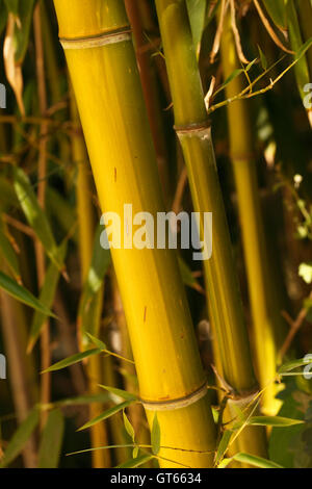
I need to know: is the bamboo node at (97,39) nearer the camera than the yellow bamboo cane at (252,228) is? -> Yes
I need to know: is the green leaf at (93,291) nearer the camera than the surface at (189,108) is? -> No
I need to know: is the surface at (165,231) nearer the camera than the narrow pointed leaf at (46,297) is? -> Yes
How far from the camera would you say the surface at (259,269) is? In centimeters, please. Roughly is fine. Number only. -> 89
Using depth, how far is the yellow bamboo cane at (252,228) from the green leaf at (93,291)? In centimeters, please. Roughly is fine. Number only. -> 15
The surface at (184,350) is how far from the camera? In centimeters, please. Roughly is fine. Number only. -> 71
